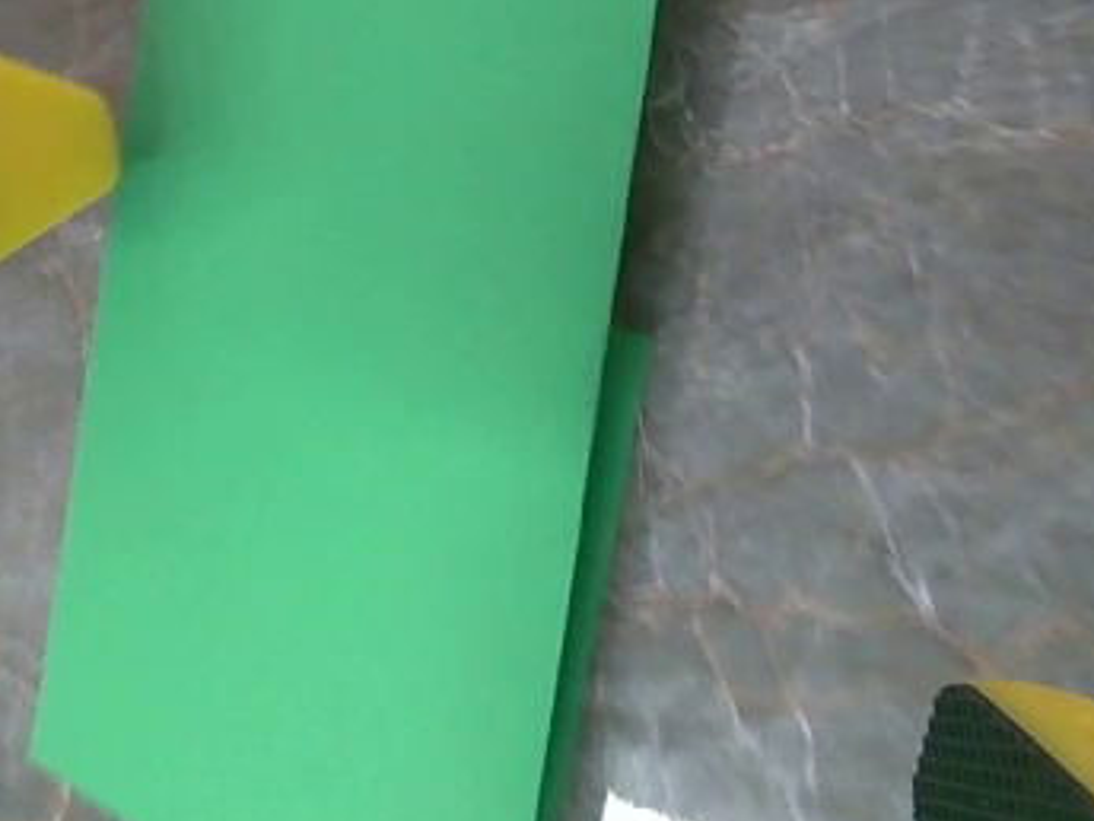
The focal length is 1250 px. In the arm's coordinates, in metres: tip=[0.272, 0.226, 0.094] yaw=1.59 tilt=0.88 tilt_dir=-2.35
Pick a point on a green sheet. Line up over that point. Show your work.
Green sheet: at (345, 383)
Spot straight below the gripper: (830, 613)
Error right in the picture ≈ -0.070 m
Error up in the picture ≈ 0.029 m
Picture right, in the arm's axes = (cos(yaw), sin(yaw)) = (cos(1.59), sin(1.59)) = (-0.019, 1.000)
Picture up, in the arm's axes = (-sin(yaw), cos(yaw)) = (-1.000, -0.019)
Move = error right × picture right + error up × picture up = -0.070 × (-0.019, 1.000) + 0.029 × (-1.000, -0.019) = (-0.028, -0.071) m
Goal = tip + move = (0.272, 0.226) + (-0.028, -0.071) = (0.244, 0.155) m
Length of the move = √((-0.028)² + (-0.071)²) = 0.076 m
Lined up already (within 0.02 m)? 0.076 ≥ 0.02, so no
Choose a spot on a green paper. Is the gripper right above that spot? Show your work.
Green paper: at (628, 361)
Spot straight below the gripper: (830, 613)
Error right in the picture ≈ -0.026 m
Error up in the picture ≈ 0.032 m
Picture right, in the arm's axes = (cos(yaw), sin(yaw)) = (cos(1.59), sin(1.59)) = (-0.019, 1.000)
Picture up, in the arm's axes = (-sin(yaw), cos(yaw)) = (-1.000, -0.019)
Move = error right × picture right + error up × picture up = -0.026 × (-0.019, 1.000) + 0.032 × (-1.000, -0.019) = (-0.032, -0.027) m
Goal = tip + move = (0.272, 0.226) + (-0.032, -0.027) = (0.240, 0.199) m
Length of the move = √((-0.032)² + (-0.027)²) = 0.042 m
Lined up (within 0.02 m)? 0.042 ≥ 0.02, so no
